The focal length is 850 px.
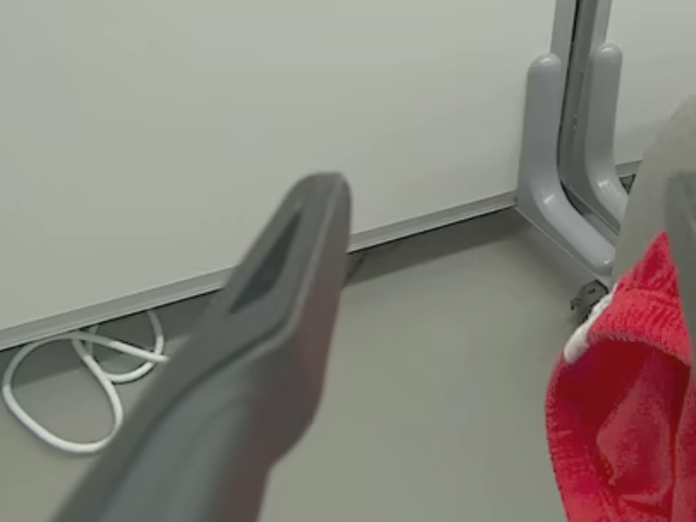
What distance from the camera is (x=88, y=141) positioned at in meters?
0.71

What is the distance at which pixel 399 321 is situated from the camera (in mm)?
873

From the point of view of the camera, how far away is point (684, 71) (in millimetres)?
909

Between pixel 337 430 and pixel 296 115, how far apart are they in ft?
0.91

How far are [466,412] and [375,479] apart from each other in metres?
0.10

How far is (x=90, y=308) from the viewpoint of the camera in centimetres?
80.0

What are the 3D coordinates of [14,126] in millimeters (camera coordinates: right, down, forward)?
(-244, -103, 680)

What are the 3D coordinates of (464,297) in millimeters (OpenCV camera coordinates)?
(126, 40, 897)

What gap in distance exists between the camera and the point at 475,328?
0.86m

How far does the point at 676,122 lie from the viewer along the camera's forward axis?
0.59m

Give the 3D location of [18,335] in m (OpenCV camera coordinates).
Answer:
(-0.269, 0.059, 0.787)

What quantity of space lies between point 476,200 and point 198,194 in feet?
0.97

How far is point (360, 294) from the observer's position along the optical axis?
35.79 inches

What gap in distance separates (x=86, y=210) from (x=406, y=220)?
303mm

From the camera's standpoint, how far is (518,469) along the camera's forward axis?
2.375 feet

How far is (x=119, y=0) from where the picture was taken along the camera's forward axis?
0.65 metres
